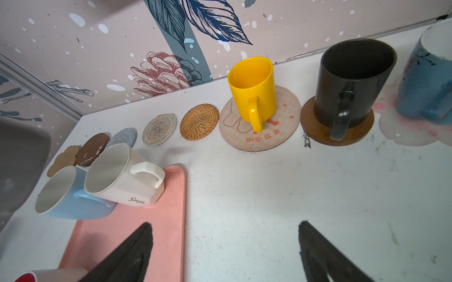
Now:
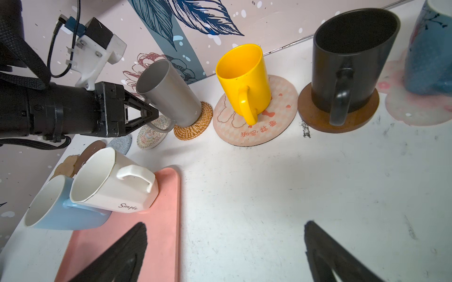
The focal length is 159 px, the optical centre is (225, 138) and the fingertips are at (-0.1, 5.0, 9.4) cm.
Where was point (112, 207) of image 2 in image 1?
[122, 200]
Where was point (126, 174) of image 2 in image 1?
[141, 171]
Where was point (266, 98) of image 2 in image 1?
[272, 108]
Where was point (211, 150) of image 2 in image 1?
[217, 152]
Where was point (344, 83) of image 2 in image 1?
[346, 104]
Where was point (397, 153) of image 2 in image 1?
[386, 168]
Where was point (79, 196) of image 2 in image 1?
[93, 188]
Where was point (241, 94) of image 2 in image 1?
[251, 104]
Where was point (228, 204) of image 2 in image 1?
[231, 203]
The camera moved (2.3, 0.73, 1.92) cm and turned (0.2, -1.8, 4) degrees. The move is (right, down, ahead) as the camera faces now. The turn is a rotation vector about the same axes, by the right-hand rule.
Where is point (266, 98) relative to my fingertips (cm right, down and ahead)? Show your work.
Match in image 1: (272, 108)
Lens distortion: small
Without the rotation = (272, 108) rotated by (-0.2, 1.8, -4) degrees = (275, 105)
Shift in x = 275 - 266 = 9 px, too small to triangulate
Estimated depth ≈ 28.7 cm
Right of the camera ≈ 7.4 cm
Down from the camera ≈ -6.8 cm
From the fingertips = (right, down, depth) - fingertips = (7.4, -6.8, 28.7) - (-0.1, 5.0, 9.4) = (7.5, -11.8, 19.3) cm
Between the fingers? no
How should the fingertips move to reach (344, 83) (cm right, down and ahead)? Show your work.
Match in image 1: (346, 104)
Lens distortion: small
Without the rotation = (346, 104) rotated by (-0.2, 1.8, -4) degrees = (351, 95)
Shift in y = 95 - 83 = 12 px
Pixels from centre = 95 - 138 = -43 px
Depth = (focal length · move down - pixels from centre · move ahead) / shift = (159 · 0.73 - (-43) · 1.92) / 12 = (116.07 - (-82.56)) / 12 = 198.63 / 12 = 16.6 cm
Right of the camera ≈ 12.5 cm
Down from the camera ≈ -5.4 cm
From the fingertips = (right, down, depth) - fingertips = (12.5, -5.4, 16.6) - (-0.1, 5.0, 9.4) = (12.6, -10.4, 7.2) cm
Between the fingers? no
